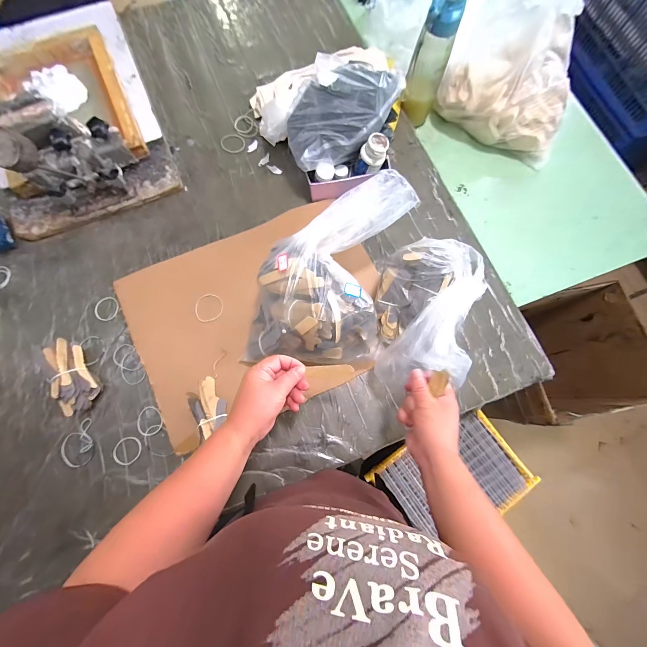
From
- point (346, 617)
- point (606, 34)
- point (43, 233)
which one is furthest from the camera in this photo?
point (606, 34)

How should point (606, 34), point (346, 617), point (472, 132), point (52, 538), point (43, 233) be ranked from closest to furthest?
point (346, 617)
point (52, 538)
point (43, 233)
point (472, 132)
point (606, 34)

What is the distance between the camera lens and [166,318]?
579mm

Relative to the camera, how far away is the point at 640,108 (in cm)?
110.4

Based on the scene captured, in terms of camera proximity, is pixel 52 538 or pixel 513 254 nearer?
pixel 52 538

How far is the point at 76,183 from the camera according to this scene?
1.962 ft

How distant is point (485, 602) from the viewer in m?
0.212

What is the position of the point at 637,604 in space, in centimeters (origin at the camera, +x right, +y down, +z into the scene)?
(125.4, 111.9, 118.6)

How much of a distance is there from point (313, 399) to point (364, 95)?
21.52 inches

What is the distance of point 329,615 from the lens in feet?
0.625

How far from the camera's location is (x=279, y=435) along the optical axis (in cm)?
53.2

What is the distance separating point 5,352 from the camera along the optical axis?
1.887 feet

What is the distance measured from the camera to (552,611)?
279 mm

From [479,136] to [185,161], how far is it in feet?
2.259

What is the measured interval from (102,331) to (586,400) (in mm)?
1207

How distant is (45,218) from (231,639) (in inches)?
31.77

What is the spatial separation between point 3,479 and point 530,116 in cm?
123.6

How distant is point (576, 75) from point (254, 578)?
6.417 feet

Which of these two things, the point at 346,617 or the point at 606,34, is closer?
the point at 346,617

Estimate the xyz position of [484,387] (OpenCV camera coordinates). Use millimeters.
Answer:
(297, 118, 548)

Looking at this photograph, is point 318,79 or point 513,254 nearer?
point 318,79

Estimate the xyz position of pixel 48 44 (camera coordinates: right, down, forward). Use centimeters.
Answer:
(-61.2, -62.2, 66.3)

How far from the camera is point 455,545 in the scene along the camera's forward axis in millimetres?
322
